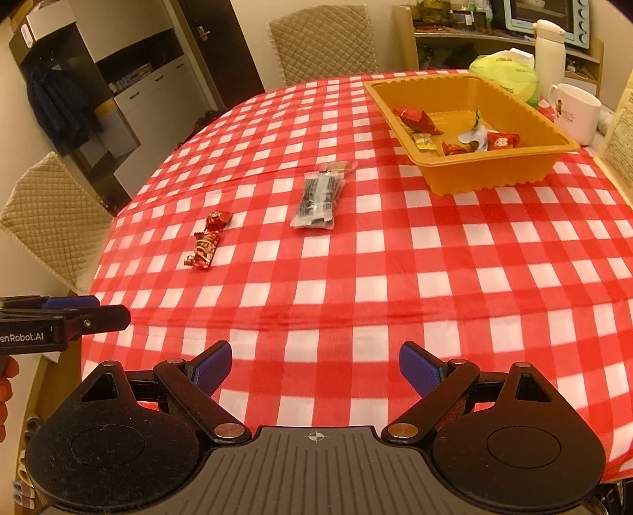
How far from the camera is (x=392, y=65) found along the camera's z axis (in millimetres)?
1165

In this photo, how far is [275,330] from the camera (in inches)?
9.90

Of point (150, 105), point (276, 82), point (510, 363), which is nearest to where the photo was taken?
point (510, 363)

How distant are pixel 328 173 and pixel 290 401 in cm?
25.9

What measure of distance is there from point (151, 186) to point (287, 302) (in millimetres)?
456

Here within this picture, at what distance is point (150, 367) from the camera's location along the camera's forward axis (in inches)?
10.33

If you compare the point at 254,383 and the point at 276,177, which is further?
the point at 276,177

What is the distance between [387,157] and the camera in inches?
14.35

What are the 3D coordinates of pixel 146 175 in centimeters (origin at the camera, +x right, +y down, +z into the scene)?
(-140.1, -80.9, 204.4)

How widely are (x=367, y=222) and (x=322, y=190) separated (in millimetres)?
63

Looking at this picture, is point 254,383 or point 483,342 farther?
point 254,383

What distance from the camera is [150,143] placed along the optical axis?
2048 mm

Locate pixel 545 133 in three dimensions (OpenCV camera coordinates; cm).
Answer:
(28.5, -17.5, 25.4)

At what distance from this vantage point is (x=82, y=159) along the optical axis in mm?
1764

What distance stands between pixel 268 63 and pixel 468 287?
152.5 centimetres

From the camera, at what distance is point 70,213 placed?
38.67 inches

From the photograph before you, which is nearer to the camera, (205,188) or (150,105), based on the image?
(205,188)

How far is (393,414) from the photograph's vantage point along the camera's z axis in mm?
189

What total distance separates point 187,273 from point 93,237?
122.0cm

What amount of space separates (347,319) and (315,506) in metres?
0.204

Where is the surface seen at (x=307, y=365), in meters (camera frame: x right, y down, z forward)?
(-0.007, 0.072, 0.227)

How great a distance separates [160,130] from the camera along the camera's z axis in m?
2.137

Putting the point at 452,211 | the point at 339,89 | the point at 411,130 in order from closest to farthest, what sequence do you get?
the point at 452,211
the point at 411,130
the point at 339,89
